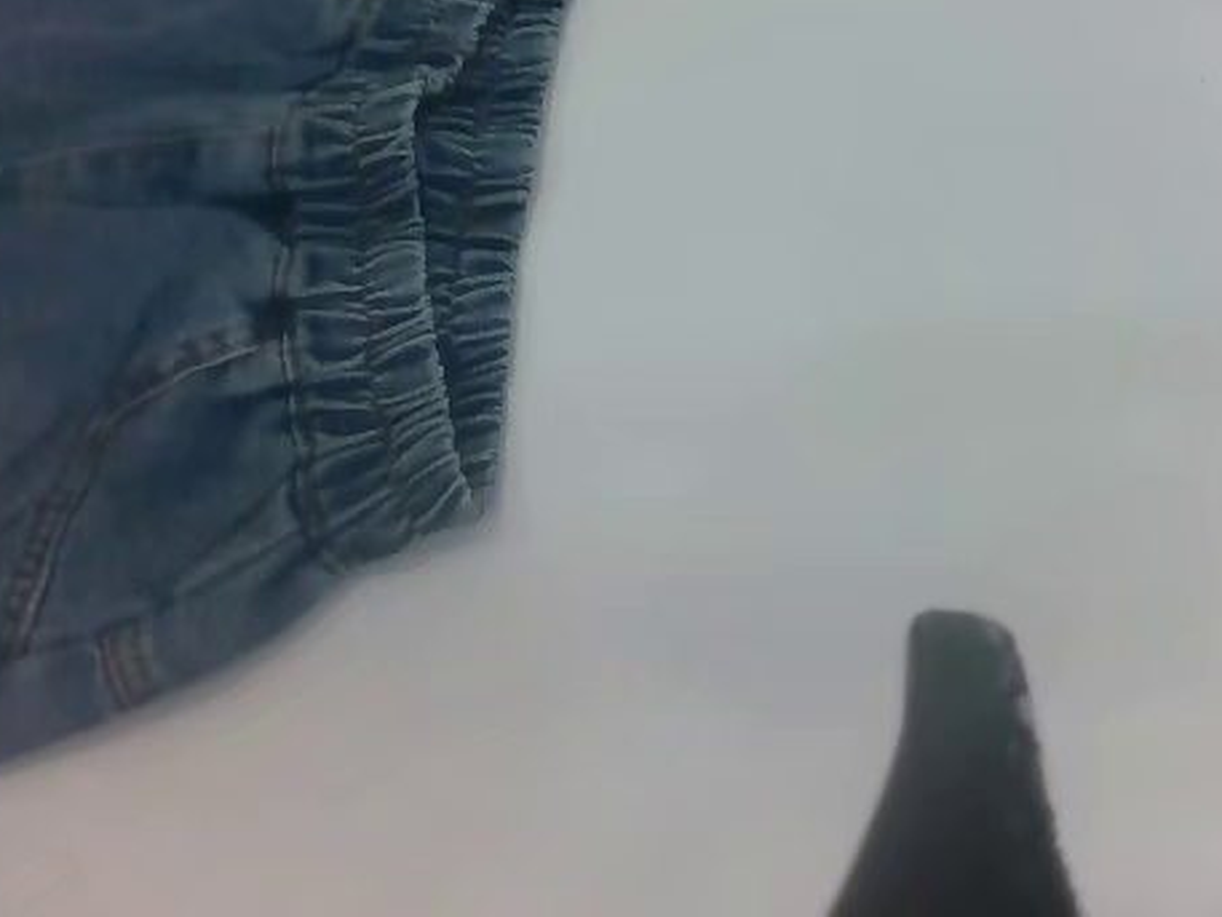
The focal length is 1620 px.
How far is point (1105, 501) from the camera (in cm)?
43.2
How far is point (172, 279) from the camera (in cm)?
46.5
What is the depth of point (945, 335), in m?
0.46
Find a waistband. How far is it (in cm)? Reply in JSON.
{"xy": [410, 263], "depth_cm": 46.4}
